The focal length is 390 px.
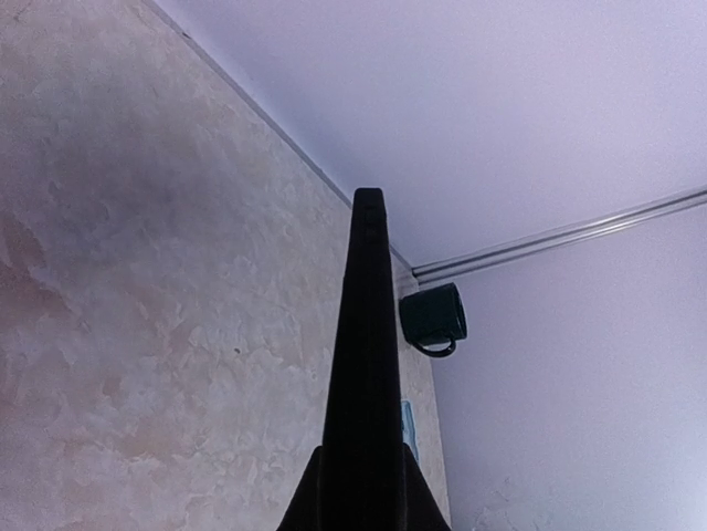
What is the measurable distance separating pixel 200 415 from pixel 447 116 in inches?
14.92

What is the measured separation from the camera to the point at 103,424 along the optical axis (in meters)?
0.133

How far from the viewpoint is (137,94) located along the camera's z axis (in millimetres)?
195

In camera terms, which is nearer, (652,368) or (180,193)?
(180,193)

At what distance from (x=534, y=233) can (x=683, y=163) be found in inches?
13.18

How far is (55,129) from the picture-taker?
0.458 feet

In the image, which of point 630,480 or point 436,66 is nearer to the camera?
point 436,66

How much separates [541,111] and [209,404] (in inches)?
17.60

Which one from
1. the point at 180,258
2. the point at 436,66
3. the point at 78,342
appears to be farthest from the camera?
the point at 436,66

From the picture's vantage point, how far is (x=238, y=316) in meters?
0.243

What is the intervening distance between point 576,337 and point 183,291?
69.7 centimetres

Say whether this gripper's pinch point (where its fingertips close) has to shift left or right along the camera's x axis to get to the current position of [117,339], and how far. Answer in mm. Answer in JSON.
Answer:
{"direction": "left", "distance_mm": 110}

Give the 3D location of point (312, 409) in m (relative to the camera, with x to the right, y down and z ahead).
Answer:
(-0.033, 0.112, 0.290)

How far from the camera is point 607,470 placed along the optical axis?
0.539m

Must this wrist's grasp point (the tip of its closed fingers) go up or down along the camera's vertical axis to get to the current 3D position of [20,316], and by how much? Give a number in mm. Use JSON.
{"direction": "up", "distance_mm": 31}

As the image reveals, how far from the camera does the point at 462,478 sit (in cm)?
65.5

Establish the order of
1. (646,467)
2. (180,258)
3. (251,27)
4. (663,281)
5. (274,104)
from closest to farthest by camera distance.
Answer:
1. (180,258)
2. (251,27)
3. (274,104)
4. (646,467)
5. (663,281)

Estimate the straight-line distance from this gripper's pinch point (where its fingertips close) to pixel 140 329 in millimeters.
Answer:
131

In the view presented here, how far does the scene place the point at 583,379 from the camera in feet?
2.037

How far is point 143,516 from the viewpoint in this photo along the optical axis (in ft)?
0.433

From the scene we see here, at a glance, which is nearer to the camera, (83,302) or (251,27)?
(83,302)

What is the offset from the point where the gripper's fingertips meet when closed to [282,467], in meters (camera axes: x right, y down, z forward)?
(-0.050, 0.084, 0.141)

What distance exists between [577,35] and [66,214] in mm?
435

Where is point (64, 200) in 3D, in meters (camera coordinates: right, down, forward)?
(-0.132, -0.030, 0.141)

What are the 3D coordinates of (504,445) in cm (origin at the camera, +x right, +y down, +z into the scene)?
(28.1, 33.6, 64.5)

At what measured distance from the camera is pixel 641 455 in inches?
20.39

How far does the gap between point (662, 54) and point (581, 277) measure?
47.8 cm
